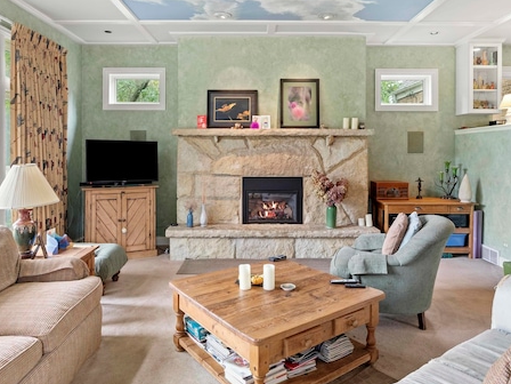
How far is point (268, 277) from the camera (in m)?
2.350
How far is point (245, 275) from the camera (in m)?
2.387
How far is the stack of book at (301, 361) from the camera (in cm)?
202.3
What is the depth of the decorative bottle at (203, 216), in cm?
477.3
